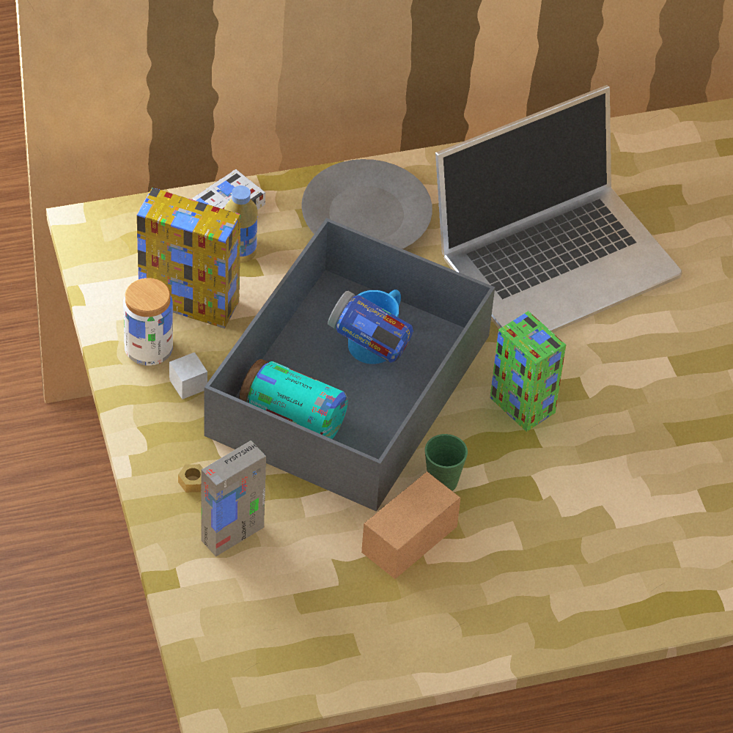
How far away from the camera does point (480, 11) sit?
4654 mm

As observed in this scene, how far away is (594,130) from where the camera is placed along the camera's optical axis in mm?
4575

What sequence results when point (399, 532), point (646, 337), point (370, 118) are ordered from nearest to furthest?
point (399, 532) → point (646, 337) → point (370, 118)

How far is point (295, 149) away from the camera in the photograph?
188.72 inches

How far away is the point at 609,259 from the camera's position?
4.560 meters

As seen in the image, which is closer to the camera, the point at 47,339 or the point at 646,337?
the point at 646,337

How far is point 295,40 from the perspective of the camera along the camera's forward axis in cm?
459.2

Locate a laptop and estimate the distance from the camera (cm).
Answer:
[547,217], 461.4 cm

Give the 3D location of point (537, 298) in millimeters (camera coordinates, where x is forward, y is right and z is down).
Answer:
(4499, 278, -110)

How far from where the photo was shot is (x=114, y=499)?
501.3cm

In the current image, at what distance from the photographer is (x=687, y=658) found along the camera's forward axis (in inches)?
190.99

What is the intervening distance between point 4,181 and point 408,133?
1.030m

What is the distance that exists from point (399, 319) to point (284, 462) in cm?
28.4

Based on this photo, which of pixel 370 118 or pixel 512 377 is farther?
pixel 370 118

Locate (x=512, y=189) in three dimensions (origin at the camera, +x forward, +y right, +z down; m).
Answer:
(4.549, 0.240, -0.290)

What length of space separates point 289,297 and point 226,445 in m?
0.275

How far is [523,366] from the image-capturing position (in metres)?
4.244

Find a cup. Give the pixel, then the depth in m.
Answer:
(446, 459), 4.262 m

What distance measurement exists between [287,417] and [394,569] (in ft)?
0.999
